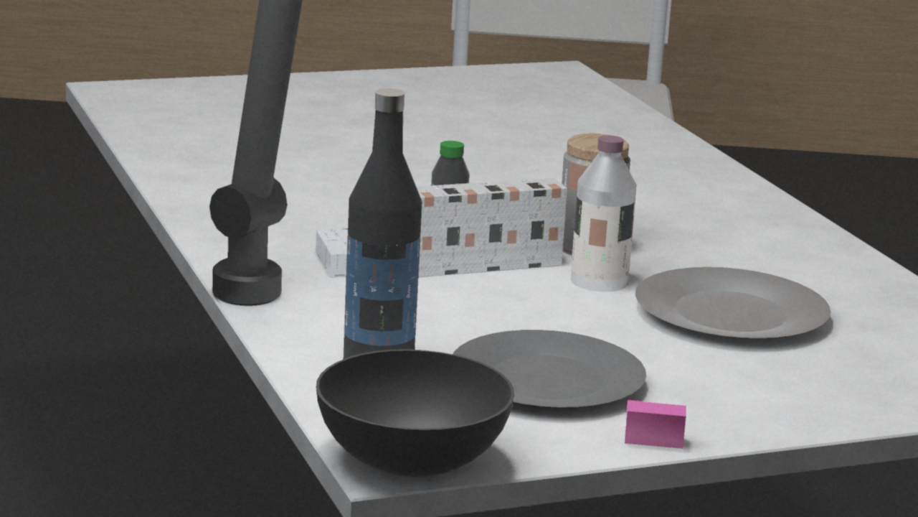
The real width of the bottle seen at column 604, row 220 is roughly 7 cm.
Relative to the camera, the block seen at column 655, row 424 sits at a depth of 201 cm.
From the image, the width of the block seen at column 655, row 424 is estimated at 6 cm.
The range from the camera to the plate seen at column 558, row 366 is 219 cm.
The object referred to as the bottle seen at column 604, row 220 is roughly 19 cm long.
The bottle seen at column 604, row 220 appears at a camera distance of 239 cm.
